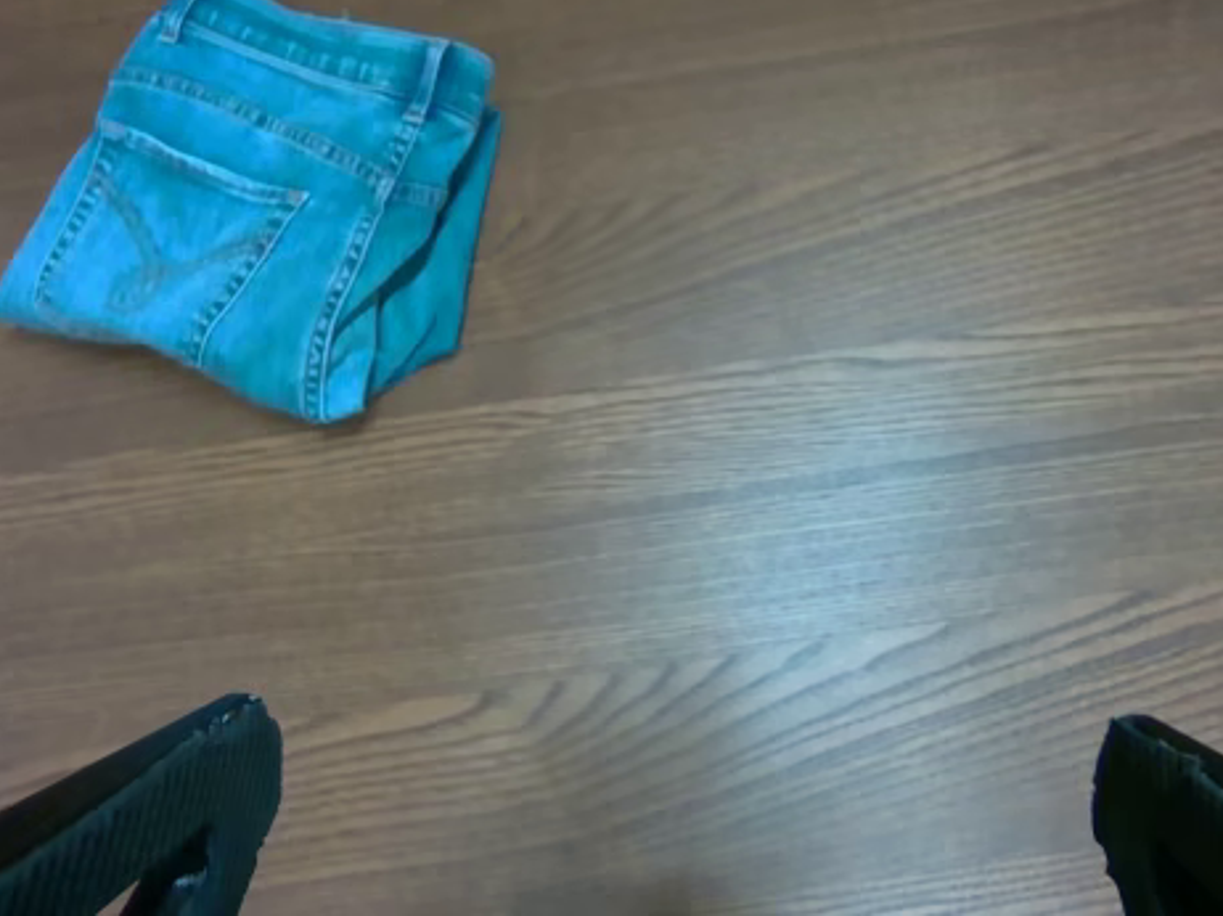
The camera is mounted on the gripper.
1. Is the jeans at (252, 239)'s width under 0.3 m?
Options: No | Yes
Yes
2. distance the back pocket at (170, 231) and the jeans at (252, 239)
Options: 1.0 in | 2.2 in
2.2 in
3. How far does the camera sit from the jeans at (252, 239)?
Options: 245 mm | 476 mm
476 mm
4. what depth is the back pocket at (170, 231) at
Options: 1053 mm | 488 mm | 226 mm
488 mm
